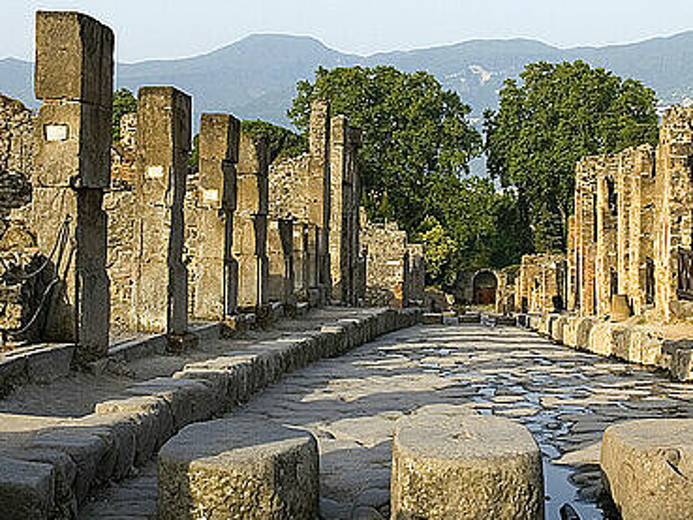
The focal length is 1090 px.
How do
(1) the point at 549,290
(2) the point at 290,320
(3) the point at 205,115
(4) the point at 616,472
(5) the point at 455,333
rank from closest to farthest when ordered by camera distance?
(4) the point at 616,472, (3) the point at 205,115, (2) the point at 290,320, (5) the point at 455,333, (1) the point at 549,290

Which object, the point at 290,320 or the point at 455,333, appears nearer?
the point at 290,320

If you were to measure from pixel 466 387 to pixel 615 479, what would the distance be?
19.4 ft

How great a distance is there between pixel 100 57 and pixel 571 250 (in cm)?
2932

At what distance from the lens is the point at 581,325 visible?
19.5m

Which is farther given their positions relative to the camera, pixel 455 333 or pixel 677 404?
pixel 455 333

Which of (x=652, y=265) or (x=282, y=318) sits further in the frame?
(x=652, y=265)

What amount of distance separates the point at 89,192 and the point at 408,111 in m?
46.0

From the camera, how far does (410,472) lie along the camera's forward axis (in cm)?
507

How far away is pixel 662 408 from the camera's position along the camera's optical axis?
385 inches

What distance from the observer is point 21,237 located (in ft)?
33.8

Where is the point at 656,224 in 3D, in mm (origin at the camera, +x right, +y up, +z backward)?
(6351, 730, -22100)

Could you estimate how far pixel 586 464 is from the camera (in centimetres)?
696

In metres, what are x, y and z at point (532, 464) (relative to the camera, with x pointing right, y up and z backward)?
(0.87, -0.96, -5.10)

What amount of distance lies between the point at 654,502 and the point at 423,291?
40438 millimetres

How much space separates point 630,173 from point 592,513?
2130cm

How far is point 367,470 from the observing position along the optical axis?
6.78 m

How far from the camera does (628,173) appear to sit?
86.1ft

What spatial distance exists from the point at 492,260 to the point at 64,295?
47.6m

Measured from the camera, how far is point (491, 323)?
37937 millimetres

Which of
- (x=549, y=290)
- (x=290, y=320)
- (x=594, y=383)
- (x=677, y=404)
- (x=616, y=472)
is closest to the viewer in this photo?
(x=616, y=472)

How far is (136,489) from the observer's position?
614 cm

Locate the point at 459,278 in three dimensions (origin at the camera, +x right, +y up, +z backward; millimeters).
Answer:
(5909, -982, -56990)
